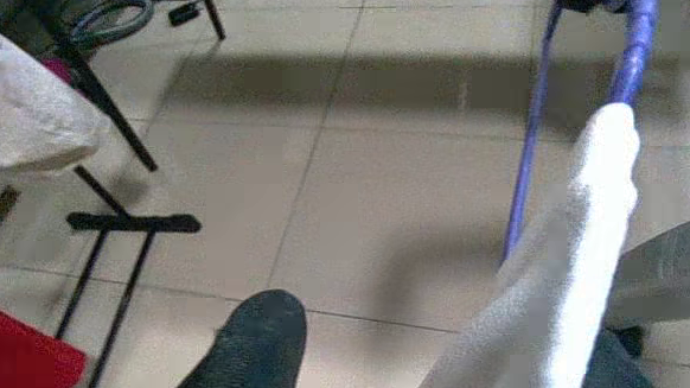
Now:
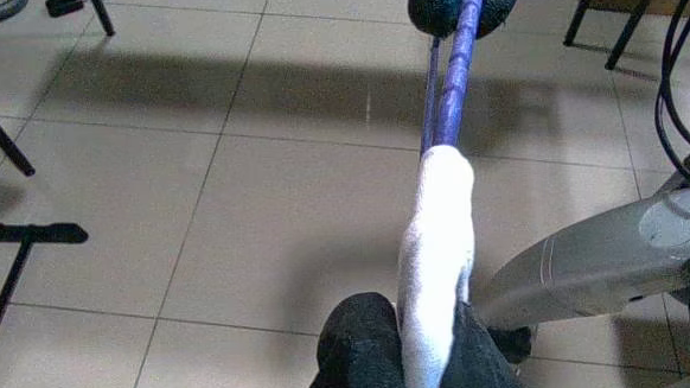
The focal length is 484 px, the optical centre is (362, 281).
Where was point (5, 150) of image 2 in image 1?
[134, 148]
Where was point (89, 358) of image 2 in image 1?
[201, 339]
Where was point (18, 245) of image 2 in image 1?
[143, 233]
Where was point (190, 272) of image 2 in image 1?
[290, 261]
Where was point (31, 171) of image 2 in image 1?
[154, 167]
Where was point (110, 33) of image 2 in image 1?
[222, 37]
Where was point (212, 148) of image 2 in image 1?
[312, 143]
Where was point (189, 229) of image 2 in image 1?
[289, 220]
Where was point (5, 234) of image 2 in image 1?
[133, 224]
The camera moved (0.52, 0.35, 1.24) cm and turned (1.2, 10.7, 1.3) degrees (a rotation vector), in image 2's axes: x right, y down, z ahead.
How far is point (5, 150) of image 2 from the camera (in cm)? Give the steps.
Same point in image 1: (134, 148)
Lens distortion: small
Without the rotation = (134, 148) rotated by (-1.2, -10.7, -1.3) degrees = (10, 151)
Disparity in x = 10 - 5 = 5 px, too small to triangulate
Depth ≈ 110.4 cm
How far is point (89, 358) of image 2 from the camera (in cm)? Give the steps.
Same point in image 1: (201, 339)
Lens distortion: small
Without the rotation = (201, 339) rotated by (-1.2, -10.7, -1.3) degrees = (94, 360)
Disparity in x = 94 - 89 = 5 px, too small to triangulate
Depth ≈ 97.6 cm
